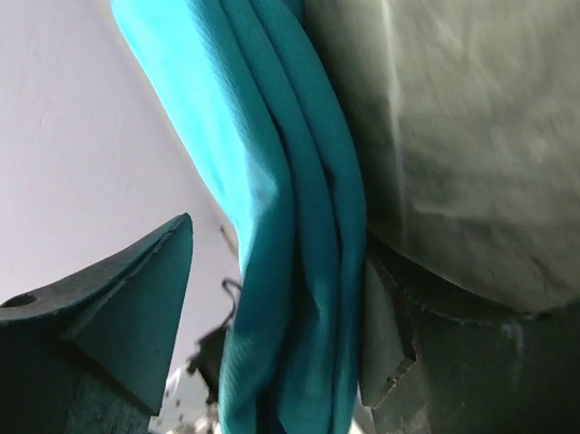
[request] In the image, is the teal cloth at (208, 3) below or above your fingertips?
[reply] In the image, the teal cloth at (208, 3) is above the fingertips.
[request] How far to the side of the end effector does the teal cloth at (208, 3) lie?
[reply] 1.0 centimetres to the left, roughly.
